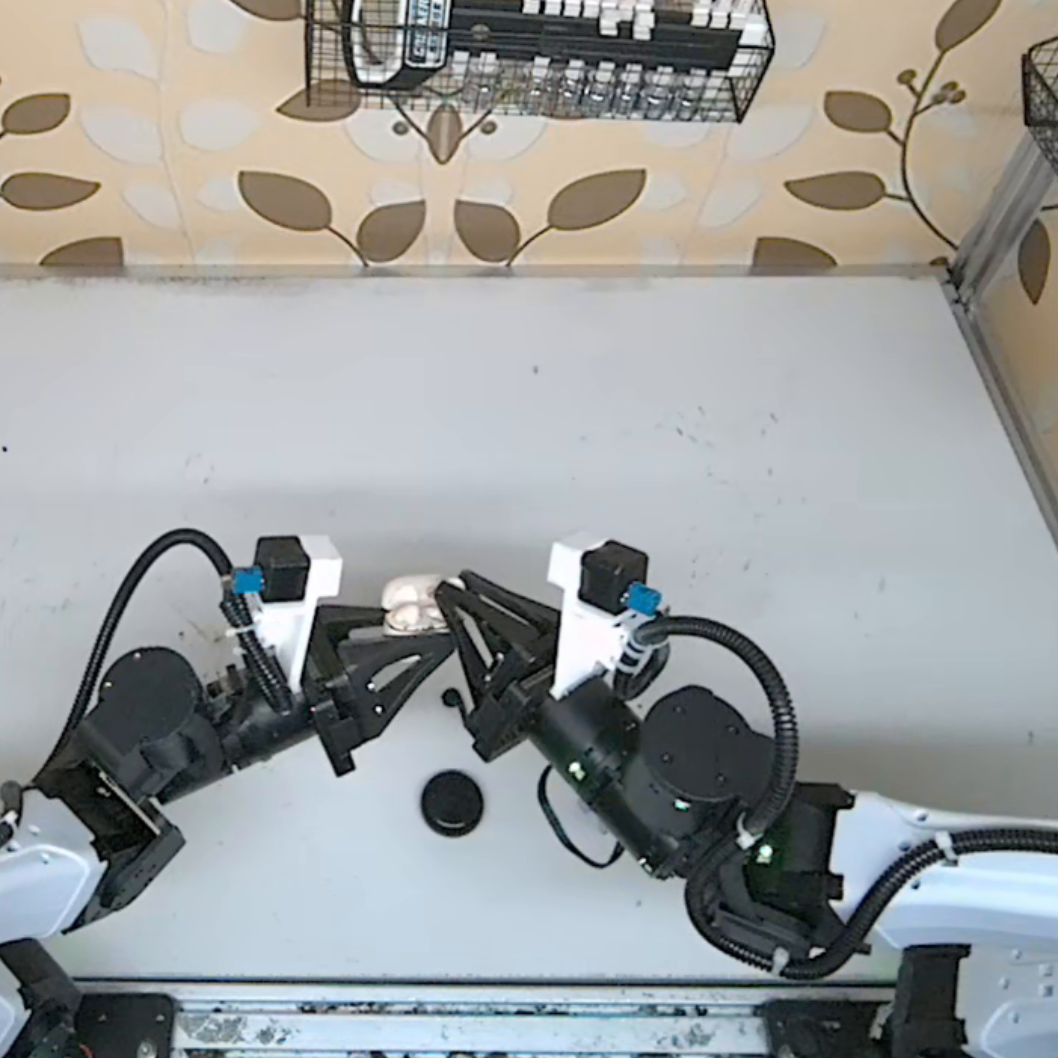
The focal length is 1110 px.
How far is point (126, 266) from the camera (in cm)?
126.4
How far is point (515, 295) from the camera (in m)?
1.23
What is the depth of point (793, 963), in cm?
56.8
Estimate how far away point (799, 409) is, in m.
1.11
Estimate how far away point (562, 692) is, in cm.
62.9
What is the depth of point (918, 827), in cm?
55.1
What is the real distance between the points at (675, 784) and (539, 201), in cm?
76.4
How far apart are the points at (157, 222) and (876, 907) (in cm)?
93.2
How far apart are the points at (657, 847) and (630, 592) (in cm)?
13.6
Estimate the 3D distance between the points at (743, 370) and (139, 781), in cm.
76.5
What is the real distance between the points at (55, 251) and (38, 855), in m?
0.80
